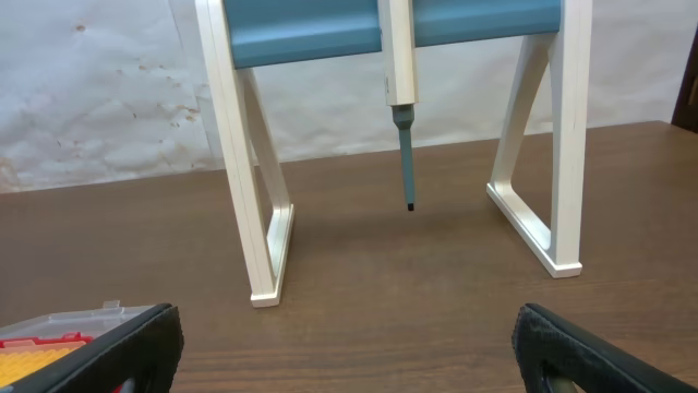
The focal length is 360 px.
1. Work out how far the pipette at (398, 66) is from the camera's viewpoint.
A. 64.3 centimetres
B. 26.1 centimetres
C. 41.0 centimetres
D. 101.1 centimetres
B
2. 53 centimetres — is pixel (446, 333) closer than that to the camera?
A. No
B. Yes
B
3. Does the gap between the lens and pixel (369, 155) exceed 20 centimetres?
A. Yes
B. No
A
4. I'm trying to tell which is farther from the camera, pixel (173, 342) or pixel (626, 210).
A. pixel (626, 210)
B. pixel (173, 342)
A
